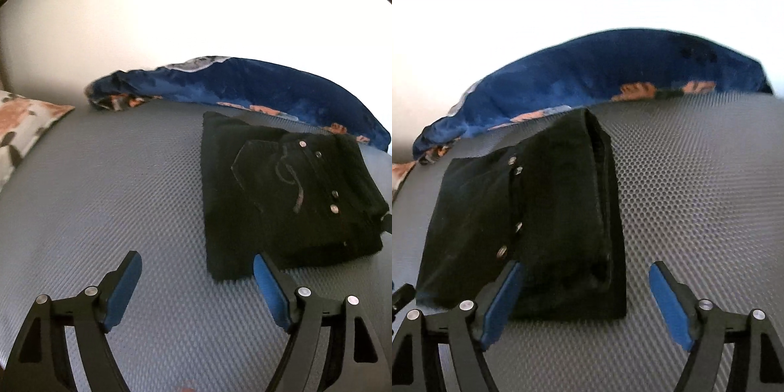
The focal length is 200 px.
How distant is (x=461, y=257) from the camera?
0.178m

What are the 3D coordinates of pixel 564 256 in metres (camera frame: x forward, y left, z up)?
(0.124, 0.015, -0.038)

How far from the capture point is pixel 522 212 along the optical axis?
17.9 centimetres

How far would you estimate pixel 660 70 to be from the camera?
239 millimetres

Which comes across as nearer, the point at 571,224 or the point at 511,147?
the point at 571,224

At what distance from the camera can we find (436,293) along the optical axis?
0.504ft

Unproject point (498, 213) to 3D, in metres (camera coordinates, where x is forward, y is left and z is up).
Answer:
(0.190, 0.089, -0.016)

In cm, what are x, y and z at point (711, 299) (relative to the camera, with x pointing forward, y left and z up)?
(12.1, -9.6, -7.7)

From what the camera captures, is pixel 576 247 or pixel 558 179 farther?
pixel 558 179

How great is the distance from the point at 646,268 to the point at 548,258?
0.258 feet

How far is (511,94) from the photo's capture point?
0.290 m

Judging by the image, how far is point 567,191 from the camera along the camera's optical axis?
0.505 feet

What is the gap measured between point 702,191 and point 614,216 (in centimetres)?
9.3

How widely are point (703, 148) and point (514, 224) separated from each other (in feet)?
0.714

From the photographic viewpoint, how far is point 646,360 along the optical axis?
10.9 centimetres

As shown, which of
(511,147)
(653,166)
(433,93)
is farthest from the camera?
(433,93)

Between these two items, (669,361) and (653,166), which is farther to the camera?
(653,166)

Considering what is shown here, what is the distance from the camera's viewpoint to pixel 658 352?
11.0cm

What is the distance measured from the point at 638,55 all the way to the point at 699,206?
22.1cm

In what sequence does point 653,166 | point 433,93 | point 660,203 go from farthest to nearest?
point 433,93, point 653,166, point 660,203

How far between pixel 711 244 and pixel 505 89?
35.3 cm

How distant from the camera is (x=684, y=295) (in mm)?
75

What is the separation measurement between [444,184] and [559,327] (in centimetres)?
24.7
